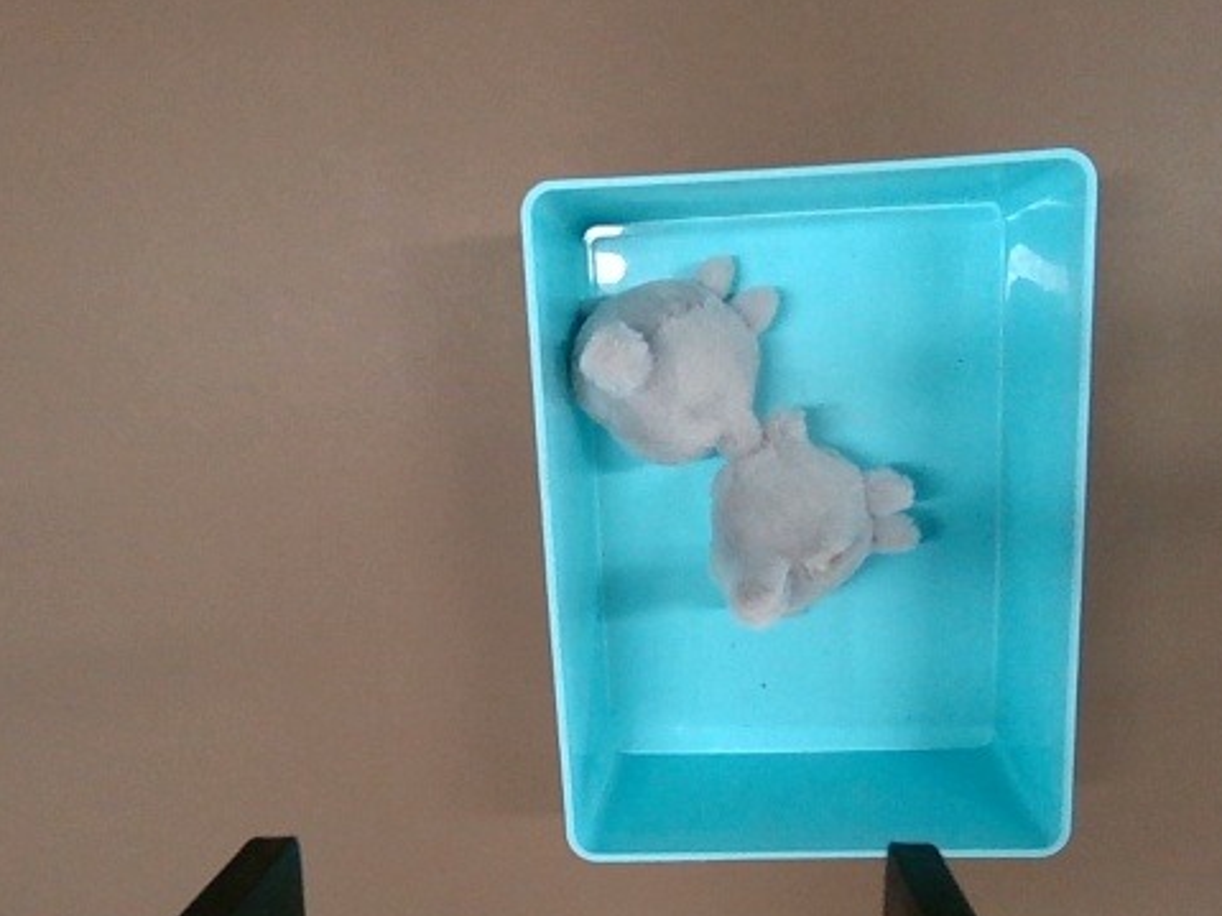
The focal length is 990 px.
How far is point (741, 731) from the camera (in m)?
0.576
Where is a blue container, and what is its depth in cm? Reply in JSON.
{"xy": [906, 708], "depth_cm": 56.6}
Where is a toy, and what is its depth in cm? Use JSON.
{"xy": [667, 355], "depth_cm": 46.0}
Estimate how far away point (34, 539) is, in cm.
58.0
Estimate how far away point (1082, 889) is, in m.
0.582
